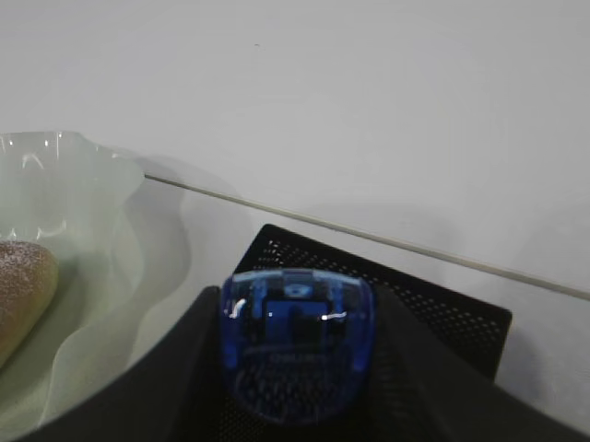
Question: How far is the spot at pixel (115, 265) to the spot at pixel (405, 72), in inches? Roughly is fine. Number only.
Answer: 9

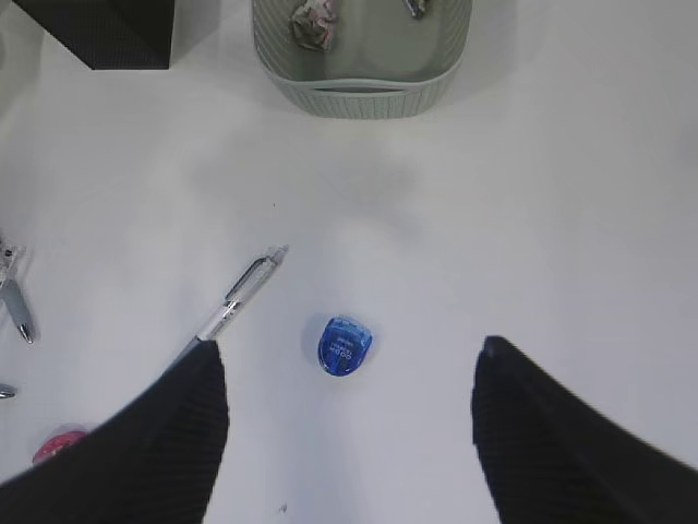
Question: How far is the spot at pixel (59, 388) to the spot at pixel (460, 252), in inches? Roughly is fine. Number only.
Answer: 13

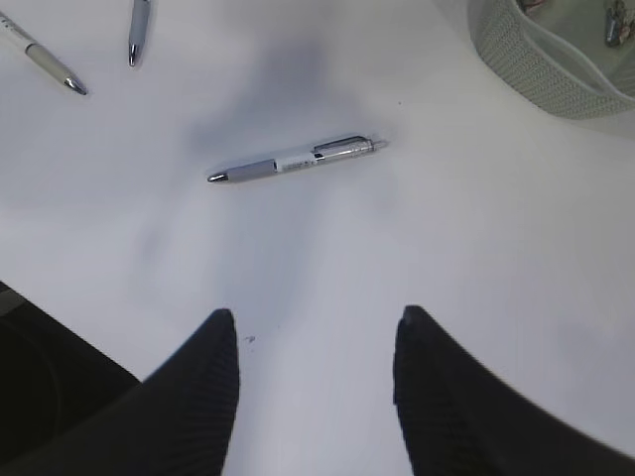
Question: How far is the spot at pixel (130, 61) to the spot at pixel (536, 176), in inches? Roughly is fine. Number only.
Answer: 14

